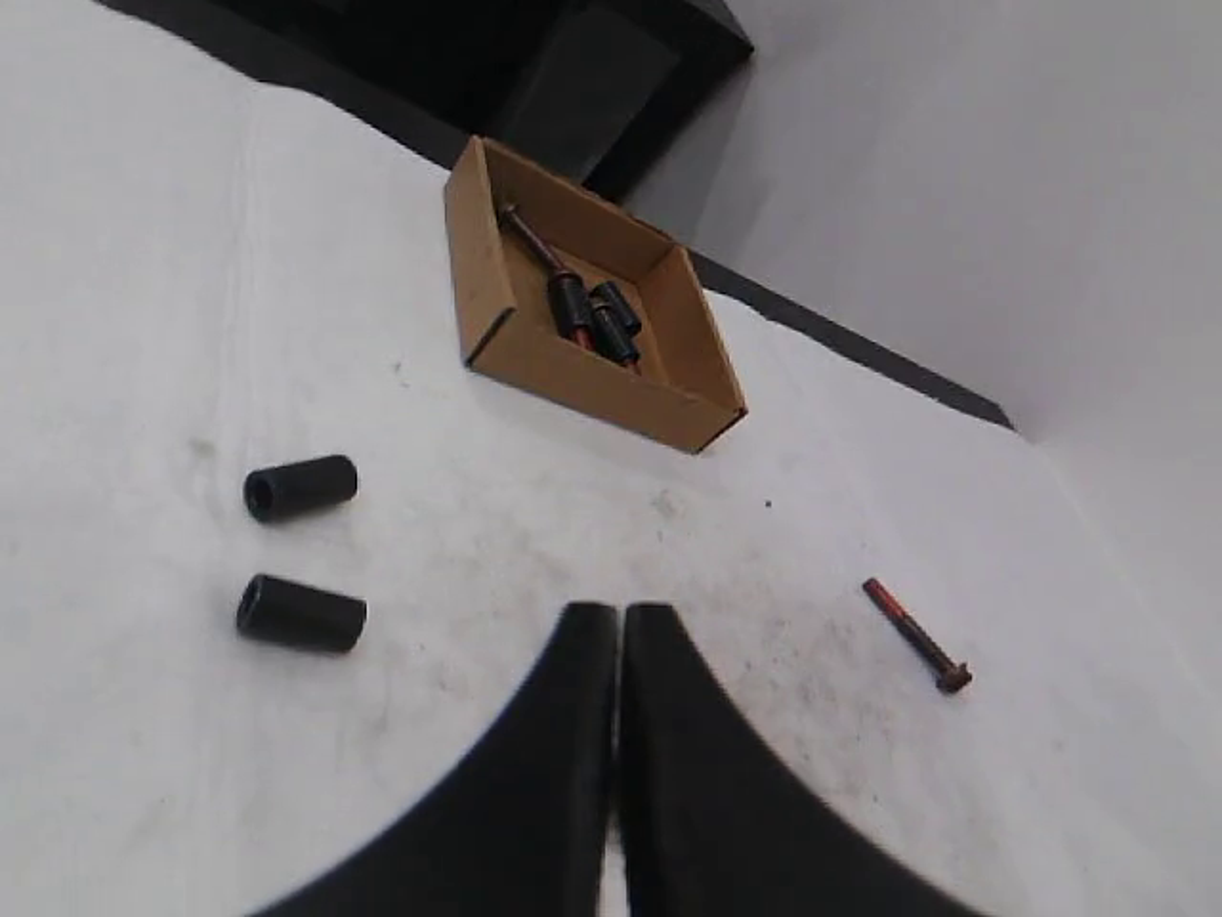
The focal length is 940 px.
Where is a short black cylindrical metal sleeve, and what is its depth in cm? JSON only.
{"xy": [287, 612], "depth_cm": 27.3}
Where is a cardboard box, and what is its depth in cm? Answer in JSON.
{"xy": [684, 400], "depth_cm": 47.0}
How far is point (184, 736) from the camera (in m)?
0.24
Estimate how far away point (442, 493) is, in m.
0.36
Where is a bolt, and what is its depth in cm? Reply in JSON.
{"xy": [951, 679], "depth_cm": 50.5}
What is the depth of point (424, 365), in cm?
41.3
